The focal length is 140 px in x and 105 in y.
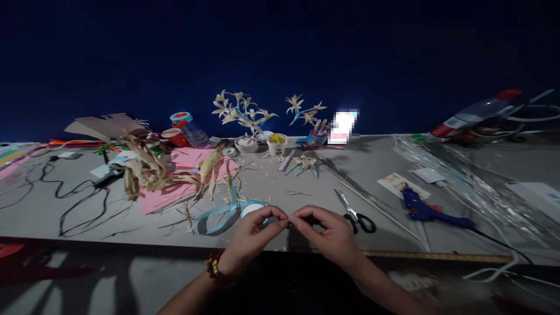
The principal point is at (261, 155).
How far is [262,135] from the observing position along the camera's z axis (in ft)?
1.847

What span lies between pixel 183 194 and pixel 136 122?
42.7cm

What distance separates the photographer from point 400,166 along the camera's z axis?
45.1 cm

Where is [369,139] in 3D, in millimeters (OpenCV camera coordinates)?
(440, -86, 555)

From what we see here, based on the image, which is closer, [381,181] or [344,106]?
[381,181]

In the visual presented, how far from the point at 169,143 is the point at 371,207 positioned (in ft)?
2.633

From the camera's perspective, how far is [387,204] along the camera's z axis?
371 millimetres

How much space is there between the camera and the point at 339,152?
521 millimetres

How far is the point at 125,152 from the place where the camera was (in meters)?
0.604

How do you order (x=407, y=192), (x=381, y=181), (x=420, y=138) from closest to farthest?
1. (x=407, y=192)
2. (x=381, y=181)
3. (x=420, y=138)

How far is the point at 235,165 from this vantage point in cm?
50.2

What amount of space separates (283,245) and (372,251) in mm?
194

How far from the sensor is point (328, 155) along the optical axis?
510 mm

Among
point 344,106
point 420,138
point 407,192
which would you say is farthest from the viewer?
point 344,106

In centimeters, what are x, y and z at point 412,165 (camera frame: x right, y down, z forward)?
(50.1, 4.0, 45.1)

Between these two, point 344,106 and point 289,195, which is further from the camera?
point 344,106

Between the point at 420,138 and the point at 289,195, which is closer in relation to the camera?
the point at 289,195

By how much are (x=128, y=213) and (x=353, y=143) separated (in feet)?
2.731

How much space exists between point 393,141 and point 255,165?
1.826 feet

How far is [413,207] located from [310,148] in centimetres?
34.6

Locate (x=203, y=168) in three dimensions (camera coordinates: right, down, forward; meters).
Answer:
(-0.198, 0.058, 0.475)

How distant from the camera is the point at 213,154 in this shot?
0.520 m

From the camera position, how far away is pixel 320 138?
0.472m
